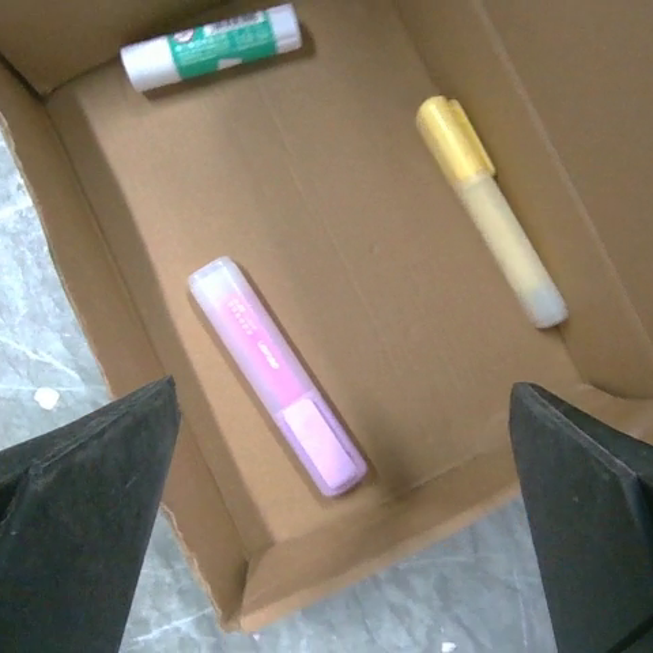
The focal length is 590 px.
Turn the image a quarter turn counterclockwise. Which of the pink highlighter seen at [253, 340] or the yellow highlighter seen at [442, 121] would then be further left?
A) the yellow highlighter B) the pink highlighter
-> A)
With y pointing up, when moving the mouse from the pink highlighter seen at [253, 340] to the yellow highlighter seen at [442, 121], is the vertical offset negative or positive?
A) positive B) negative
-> A)
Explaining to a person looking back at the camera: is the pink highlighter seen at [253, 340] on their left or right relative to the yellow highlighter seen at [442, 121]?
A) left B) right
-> B)
